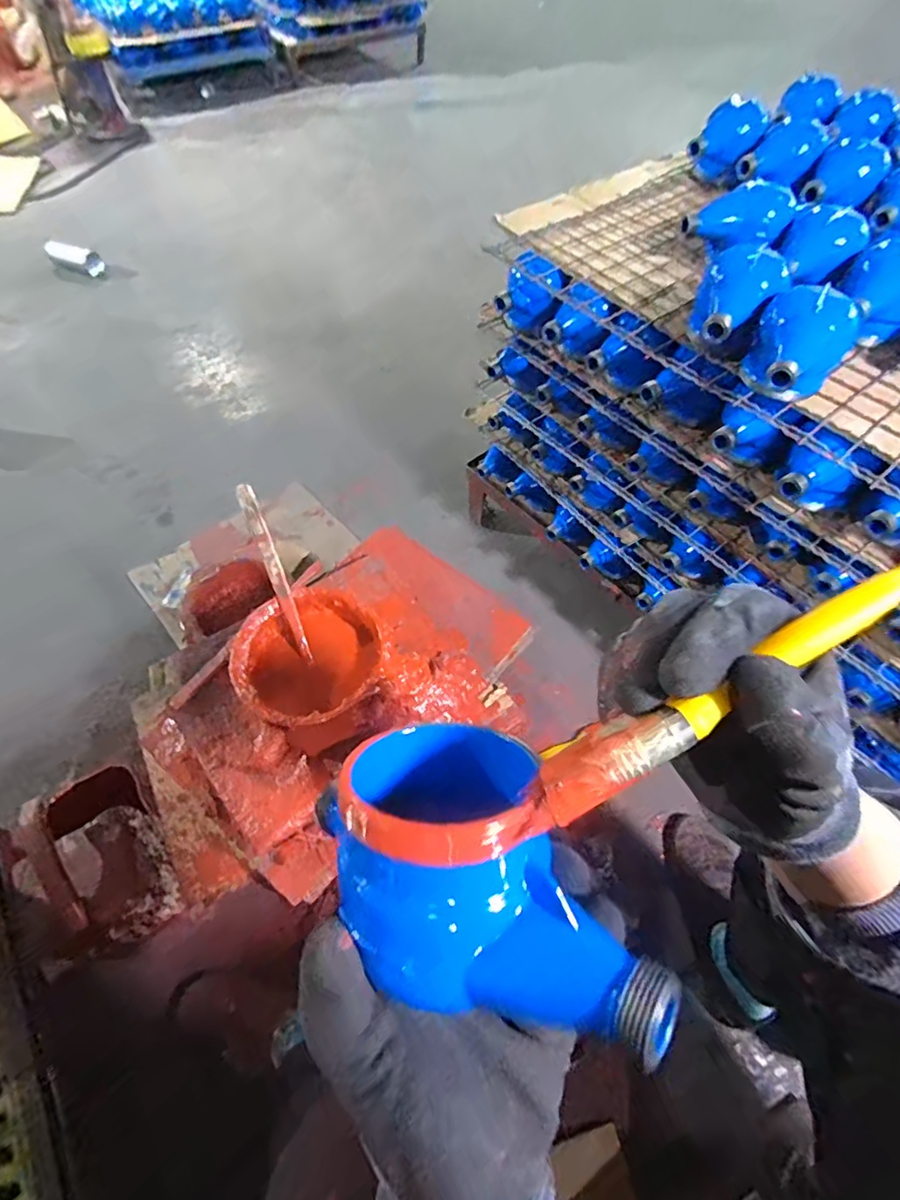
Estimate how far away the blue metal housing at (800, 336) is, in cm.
52.5
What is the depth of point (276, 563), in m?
0.526
